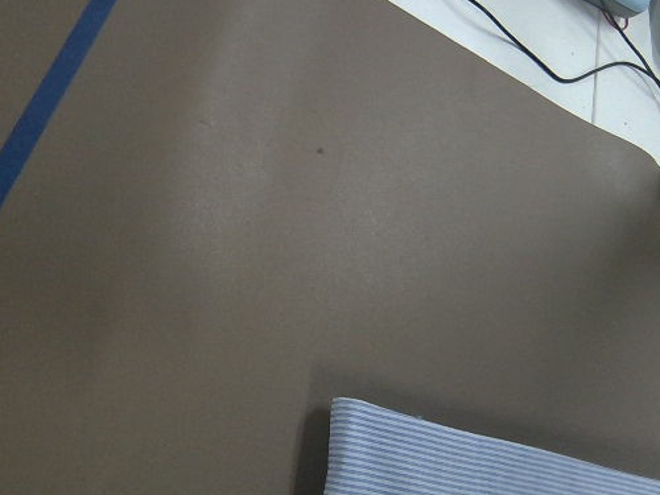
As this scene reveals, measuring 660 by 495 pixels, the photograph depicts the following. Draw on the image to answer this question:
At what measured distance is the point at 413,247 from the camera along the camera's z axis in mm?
315

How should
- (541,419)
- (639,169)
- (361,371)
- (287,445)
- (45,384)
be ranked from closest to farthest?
(45,384) < (287,445) < (361,371) < (541,419) < (639,169)

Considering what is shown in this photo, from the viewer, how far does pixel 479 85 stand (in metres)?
0.37

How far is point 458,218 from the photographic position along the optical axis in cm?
33.5

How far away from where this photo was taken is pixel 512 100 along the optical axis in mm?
384

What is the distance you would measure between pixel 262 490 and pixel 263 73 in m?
0.19

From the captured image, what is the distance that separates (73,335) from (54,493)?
5.4 centimetres

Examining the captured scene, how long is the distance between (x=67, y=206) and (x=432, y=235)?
0.584 ft

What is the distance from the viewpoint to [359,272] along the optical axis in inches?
11.63

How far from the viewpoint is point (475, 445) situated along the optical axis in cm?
29.8

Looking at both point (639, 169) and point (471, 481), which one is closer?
point (471, 481)

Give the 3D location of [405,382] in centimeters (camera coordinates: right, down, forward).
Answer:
(3.5, 6.3, 29.0)

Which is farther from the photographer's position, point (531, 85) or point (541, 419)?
point (531, 85)

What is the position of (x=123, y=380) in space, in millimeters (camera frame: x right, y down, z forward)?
(-78, 50, 231)

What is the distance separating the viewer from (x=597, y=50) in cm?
62.8

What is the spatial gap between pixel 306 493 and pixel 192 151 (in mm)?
153

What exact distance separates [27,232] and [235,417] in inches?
4.27

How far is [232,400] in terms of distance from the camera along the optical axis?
249mm

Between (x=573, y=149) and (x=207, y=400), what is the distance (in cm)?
28.3

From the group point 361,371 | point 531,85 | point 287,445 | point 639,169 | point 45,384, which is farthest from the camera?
point 531,85

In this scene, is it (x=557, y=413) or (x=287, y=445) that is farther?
(x=557, y=413)

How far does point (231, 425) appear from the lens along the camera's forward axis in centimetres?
24.6

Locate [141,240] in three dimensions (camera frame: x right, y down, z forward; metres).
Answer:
(-0.077, -0.003, 0.250)
